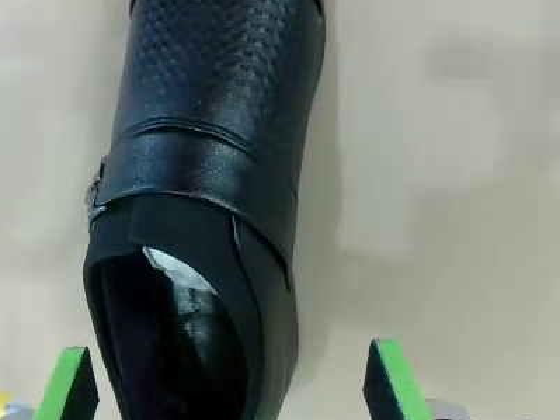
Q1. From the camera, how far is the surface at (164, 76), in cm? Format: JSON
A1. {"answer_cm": 16.8}

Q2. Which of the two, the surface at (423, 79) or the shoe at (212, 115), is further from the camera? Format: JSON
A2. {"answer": "surface at (423, 79)"}

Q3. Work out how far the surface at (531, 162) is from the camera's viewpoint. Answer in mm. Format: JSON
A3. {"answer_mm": 199}

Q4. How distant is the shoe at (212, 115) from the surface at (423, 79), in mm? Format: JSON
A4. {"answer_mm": 97}

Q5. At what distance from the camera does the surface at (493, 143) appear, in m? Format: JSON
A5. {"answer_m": 0.203}

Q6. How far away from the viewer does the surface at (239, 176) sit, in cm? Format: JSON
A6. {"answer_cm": 15.9}

